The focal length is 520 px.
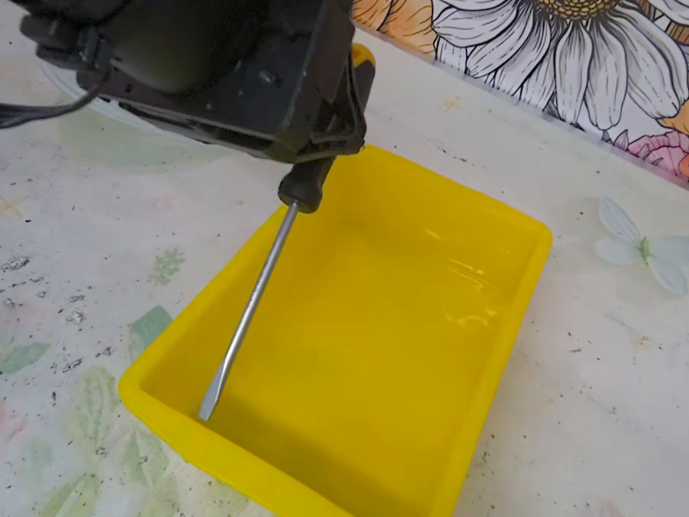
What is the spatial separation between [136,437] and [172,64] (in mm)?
248

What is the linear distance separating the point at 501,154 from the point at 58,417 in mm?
436

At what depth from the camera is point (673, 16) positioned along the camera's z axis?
46.9 centimetres

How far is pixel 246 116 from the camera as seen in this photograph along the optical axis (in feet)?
0.55

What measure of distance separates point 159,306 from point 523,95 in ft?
1.55

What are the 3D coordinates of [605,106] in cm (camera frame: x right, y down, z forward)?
(30.1, -16.2, 55.9)

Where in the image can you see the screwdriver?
[247,313]

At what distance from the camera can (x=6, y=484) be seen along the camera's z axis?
31.8 centimetres

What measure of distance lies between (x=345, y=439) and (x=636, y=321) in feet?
0.85

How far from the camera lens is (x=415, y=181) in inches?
15.21

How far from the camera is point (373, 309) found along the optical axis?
0.40 m

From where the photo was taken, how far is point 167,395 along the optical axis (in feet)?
0.99

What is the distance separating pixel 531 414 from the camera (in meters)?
0.35

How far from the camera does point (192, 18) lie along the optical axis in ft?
0.49

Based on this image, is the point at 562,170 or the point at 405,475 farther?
the point at 562,170

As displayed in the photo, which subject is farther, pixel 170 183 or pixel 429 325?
pixel 170 183

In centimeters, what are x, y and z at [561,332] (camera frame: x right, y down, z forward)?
(17.6, 5.6, 39.5)

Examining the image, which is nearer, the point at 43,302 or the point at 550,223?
the point at 43,302
